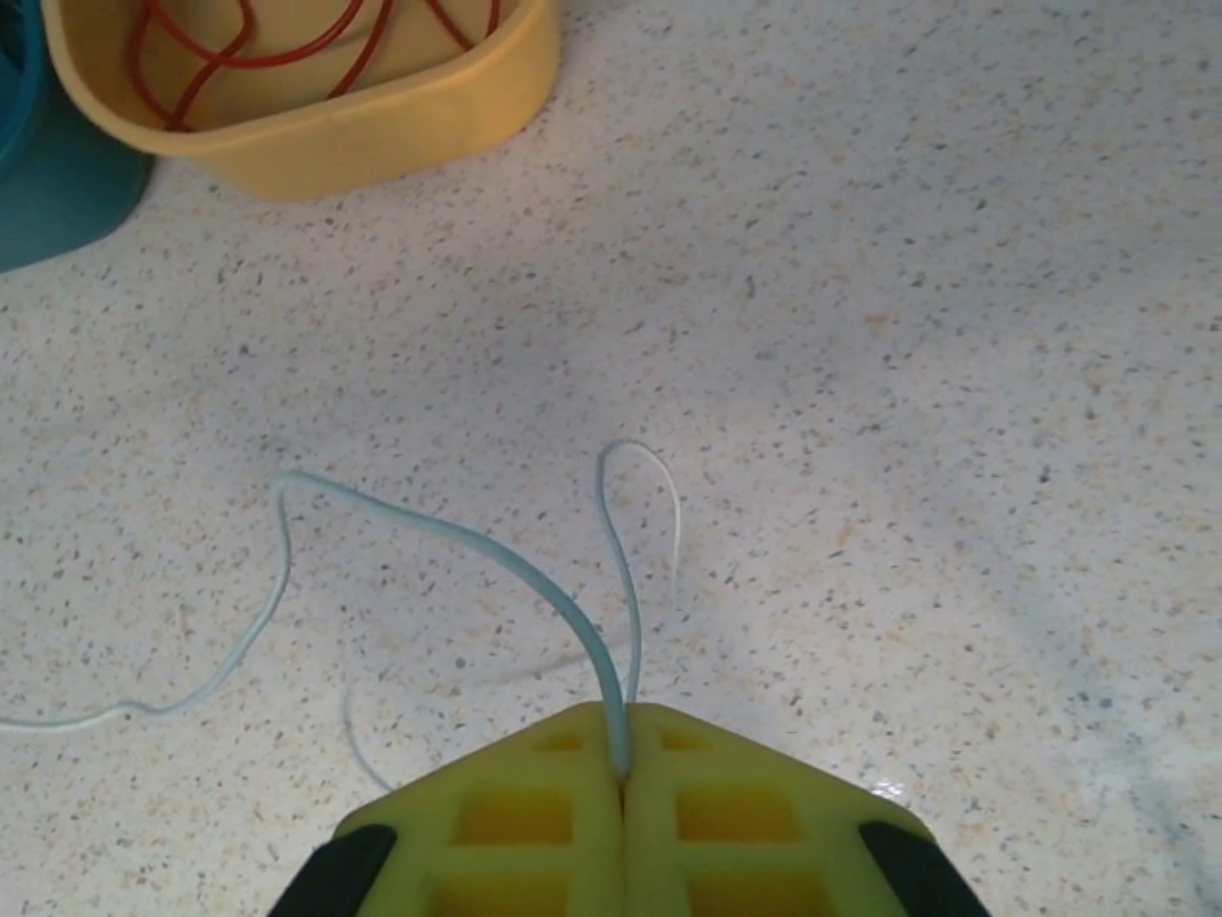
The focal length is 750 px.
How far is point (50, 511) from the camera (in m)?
0.284
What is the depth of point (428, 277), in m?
0.280
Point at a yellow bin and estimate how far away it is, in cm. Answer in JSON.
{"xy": [365, 125], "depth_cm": 22.8}
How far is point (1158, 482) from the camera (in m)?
0.249
